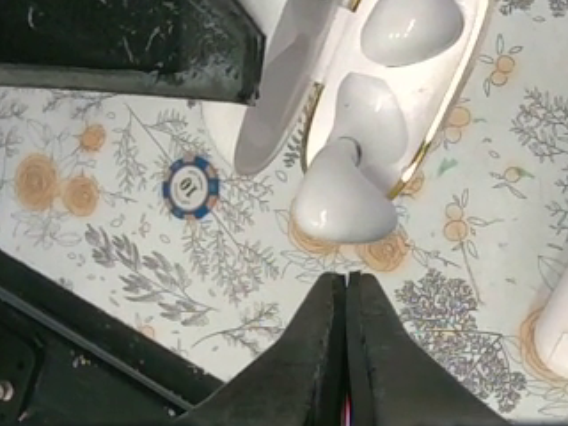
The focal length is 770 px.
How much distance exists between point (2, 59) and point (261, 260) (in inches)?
12.91

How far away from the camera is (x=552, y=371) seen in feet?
1.197

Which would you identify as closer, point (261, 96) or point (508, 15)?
point (261, 96)

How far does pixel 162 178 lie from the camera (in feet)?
1.614

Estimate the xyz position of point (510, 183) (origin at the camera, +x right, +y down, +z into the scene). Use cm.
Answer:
(11.9, -1.5, 39.2)

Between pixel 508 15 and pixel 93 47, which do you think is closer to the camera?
pixel 93 47

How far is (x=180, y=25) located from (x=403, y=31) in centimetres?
3.8

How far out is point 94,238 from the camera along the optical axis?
1.694ft

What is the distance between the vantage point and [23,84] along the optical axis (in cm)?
13.4

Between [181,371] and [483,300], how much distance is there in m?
0.196

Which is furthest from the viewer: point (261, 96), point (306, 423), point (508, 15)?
point (508, 15)

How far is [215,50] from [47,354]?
0.449 metres

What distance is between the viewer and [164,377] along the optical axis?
49.0cm

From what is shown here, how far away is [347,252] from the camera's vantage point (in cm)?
43.4

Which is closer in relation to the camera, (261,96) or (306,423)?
(306,423)

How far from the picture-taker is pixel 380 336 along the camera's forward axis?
0.352 ft

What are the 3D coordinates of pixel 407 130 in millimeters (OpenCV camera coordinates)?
(22, -15, 137)

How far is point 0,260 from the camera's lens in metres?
0.556

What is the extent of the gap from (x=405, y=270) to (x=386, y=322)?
30.8 cm

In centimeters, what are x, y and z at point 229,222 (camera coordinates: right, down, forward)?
(-3.1, 0.6, 47.0)

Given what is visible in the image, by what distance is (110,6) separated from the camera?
129 millimetres

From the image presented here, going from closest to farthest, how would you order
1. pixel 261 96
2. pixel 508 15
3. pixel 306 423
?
pixel 306 423 < pixel 261 96 < pixel 508 15

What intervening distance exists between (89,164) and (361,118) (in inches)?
16.04
